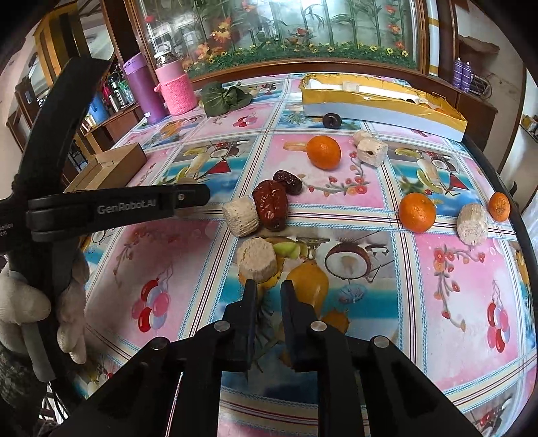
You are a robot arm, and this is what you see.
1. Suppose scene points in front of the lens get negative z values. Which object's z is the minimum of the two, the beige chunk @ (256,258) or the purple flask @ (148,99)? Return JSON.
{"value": "the purple flask"}
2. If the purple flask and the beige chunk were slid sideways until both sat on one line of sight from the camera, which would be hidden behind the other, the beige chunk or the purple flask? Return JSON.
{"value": "the purple flask"}
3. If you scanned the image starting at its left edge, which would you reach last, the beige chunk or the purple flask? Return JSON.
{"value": "the beige chunk"}
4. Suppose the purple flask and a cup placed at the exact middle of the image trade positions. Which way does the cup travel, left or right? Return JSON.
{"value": "left"}
